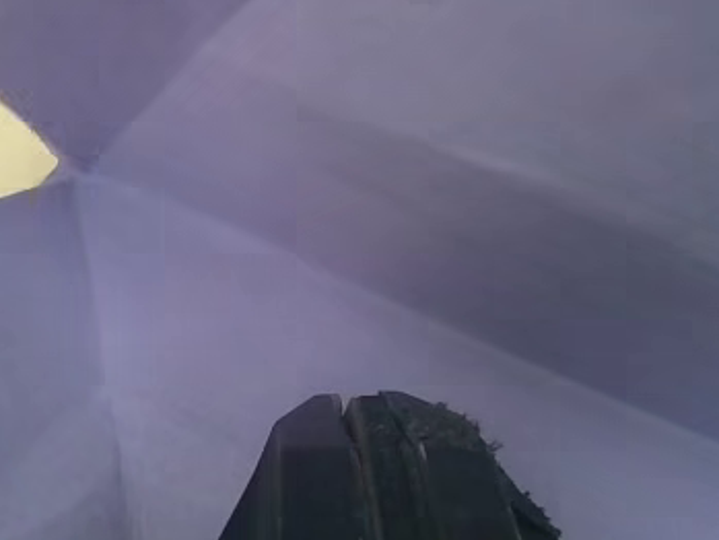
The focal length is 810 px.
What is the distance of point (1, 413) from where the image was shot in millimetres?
95

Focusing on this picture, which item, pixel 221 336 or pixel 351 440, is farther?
pixel 221 336

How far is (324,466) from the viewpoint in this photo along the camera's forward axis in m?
0.069

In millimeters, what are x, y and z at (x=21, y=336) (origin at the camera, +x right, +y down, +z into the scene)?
(-45, 9, 104)

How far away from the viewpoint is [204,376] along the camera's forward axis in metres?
0.107

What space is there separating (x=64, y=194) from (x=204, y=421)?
0.044 m

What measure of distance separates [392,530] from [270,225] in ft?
0.215

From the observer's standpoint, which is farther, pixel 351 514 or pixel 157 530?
pixel 157 530

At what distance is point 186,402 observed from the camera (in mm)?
104

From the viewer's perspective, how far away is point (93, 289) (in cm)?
11.5

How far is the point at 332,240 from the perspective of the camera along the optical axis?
0.117m

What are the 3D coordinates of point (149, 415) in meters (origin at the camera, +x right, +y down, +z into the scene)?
(-0.027, 0.019, 0.103)

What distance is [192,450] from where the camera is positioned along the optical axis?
0.326ft

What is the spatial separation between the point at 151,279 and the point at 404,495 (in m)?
0.063

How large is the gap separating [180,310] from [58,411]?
0.023m

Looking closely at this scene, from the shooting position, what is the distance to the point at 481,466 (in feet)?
0.230
